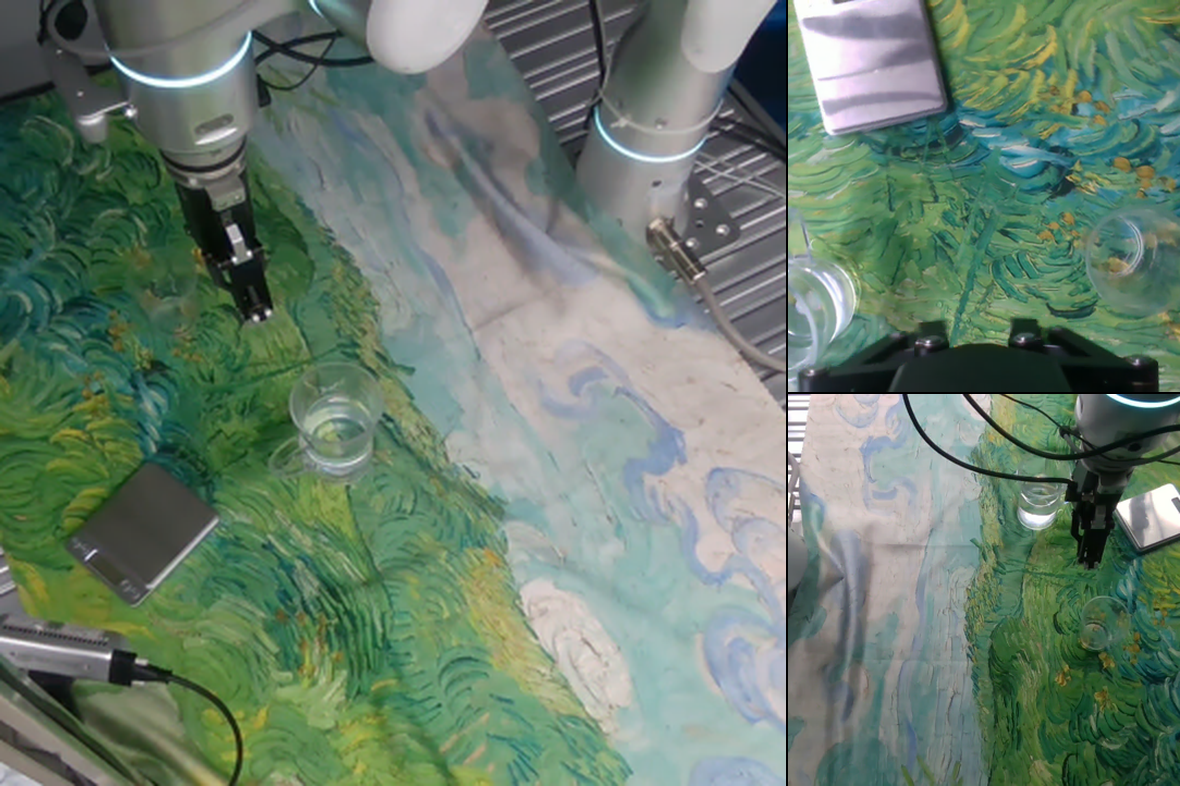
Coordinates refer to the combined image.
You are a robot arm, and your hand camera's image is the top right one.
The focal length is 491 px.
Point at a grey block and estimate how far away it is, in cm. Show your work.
Position in the image: (871, 60)
Edge pixels: (809, 70), (934, 41)
Apparent size = √((934 - 809)² + (70 - 41)²) = 128 px
Actual size ≈ 10.8 cm
Distance from the camera = focal length × actual size / apparent size = 491 × 10.8 / 128 = 41.4 cm
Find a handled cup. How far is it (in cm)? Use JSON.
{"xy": [838, 296], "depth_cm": 41.1}
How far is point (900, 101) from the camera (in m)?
0.41
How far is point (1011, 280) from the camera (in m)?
0.43
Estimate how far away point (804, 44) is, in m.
0.43
